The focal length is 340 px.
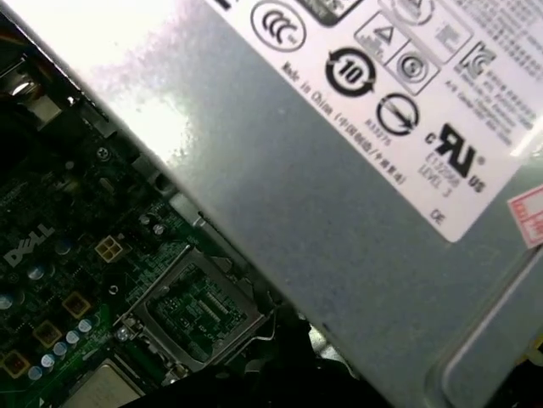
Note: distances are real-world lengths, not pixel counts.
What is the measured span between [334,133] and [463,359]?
0.106 feet

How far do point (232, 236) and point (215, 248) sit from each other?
0.469 feet

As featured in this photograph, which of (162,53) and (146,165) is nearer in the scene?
(162,53)

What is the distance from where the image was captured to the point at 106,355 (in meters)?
0.164

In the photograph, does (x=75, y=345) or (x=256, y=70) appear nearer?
(x=256, y=70)

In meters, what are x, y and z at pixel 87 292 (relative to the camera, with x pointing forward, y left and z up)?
(0.168, 0.092, -0.042)

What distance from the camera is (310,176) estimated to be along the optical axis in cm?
4.2

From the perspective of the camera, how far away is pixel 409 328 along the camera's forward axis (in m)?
0.041

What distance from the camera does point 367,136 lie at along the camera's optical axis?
0.043 meters

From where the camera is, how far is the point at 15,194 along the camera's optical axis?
0.171 meters

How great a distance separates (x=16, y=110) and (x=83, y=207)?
0.053 metres

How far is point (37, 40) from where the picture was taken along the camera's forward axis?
0.041 metres

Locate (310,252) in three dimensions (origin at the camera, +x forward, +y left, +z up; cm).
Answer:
(4.1, -0.5, -0.5)

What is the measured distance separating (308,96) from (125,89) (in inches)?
0.89

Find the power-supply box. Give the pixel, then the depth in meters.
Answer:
[339,170], 0.042 meters

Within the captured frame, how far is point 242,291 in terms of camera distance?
178 millimetres

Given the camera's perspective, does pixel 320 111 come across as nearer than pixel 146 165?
Yes

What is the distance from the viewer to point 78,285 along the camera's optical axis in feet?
0.553
